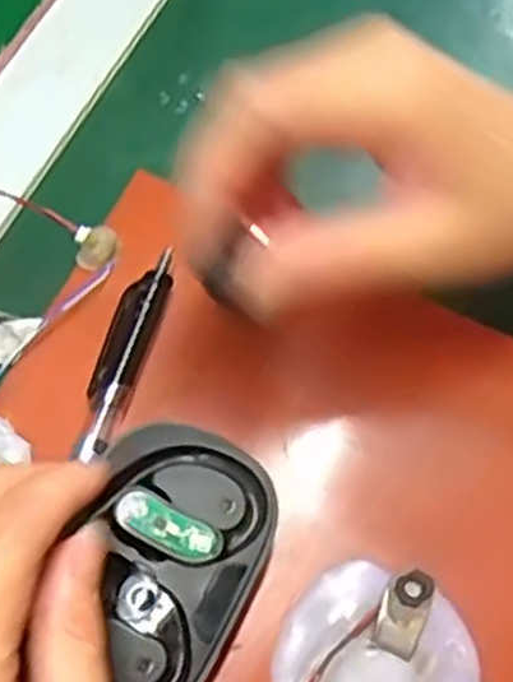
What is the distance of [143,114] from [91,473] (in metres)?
0.186

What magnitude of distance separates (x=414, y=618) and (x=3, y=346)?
0.170m

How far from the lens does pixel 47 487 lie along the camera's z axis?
0.762 feet

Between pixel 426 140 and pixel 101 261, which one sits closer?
pixel 426 140

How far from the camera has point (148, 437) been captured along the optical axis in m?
0.293

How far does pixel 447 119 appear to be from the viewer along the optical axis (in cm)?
25.2

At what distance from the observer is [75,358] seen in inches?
12.89

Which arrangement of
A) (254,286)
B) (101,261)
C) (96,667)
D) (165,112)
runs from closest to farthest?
(96,667) < (254,286) < (101,261) < (165,112)

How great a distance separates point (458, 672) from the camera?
0.291 m

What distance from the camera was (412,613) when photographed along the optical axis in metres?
0.285

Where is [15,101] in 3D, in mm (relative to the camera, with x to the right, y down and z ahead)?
(-96, -96, 385)

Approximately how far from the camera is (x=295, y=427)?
0.368 m

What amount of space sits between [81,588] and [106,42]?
23.7cm

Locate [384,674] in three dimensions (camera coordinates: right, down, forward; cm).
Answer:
(3.8, 10.0, 28.3)

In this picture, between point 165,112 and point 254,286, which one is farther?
point 165,112

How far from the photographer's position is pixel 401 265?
0.854 ft

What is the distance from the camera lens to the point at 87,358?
12.85 inches

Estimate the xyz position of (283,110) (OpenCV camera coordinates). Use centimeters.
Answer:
(0.7, -5.7, 23.7)

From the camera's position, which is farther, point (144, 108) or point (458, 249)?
point (144, 108)

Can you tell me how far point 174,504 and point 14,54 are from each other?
21.0cm

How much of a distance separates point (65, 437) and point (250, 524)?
0.236 feet

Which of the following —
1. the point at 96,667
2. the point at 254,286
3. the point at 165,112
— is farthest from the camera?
the point at 165,112

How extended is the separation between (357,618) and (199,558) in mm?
57
